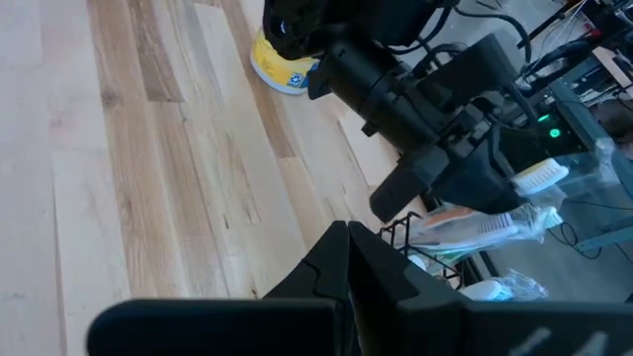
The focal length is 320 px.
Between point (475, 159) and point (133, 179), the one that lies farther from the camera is point (133, 179).
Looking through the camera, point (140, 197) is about 30.6 centimeters away.
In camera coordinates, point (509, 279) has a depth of 19.3 centimeters.
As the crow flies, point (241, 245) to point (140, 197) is 10.7 centimeters.
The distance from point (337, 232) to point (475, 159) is 17.5 centimeters.
